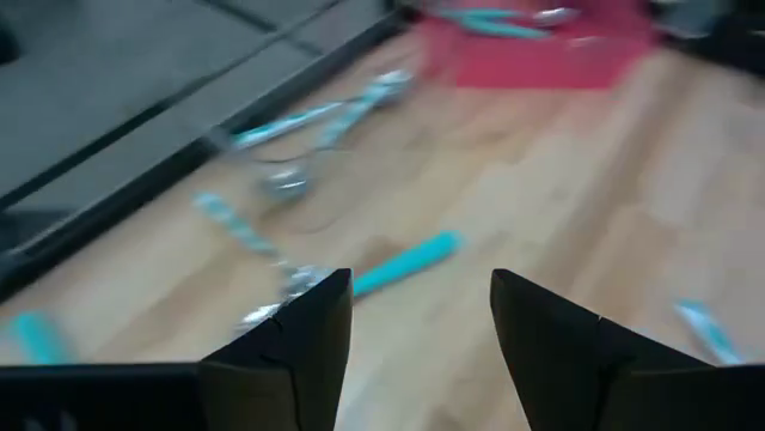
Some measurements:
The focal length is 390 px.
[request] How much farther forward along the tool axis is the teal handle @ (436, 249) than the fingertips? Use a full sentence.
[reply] The forward offset of the teal handle @ (436, 249) from the gripper's fingertips along the gripper's axis is 20.5 cm.
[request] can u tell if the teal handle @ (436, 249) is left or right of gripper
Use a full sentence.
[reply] In this image, the teal handle @ (436, 249) sits on the gripper's right.
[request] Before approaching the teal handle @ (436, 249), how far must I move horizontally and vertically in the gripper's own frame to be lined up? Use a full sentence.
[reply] The alignment correction needed for the teal handle @ (436, 249) in the end effector's frame is 3.2 cm to the right and 8.1 cm down.
